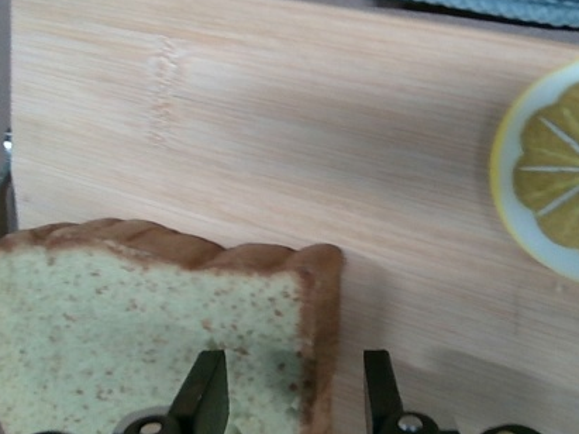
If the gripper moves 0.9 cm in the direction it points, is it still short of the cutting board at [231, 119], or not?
Yes.
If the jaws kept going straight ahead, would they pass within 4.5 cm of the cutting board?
No.
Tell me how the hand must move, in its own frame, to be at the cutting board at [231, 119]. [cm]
The gripper should go 2.0 cm to the left, 7.7 cm up and 2.0 cm forward.
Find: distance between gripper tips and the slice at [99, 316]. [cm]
7.4 cm in a straight line.
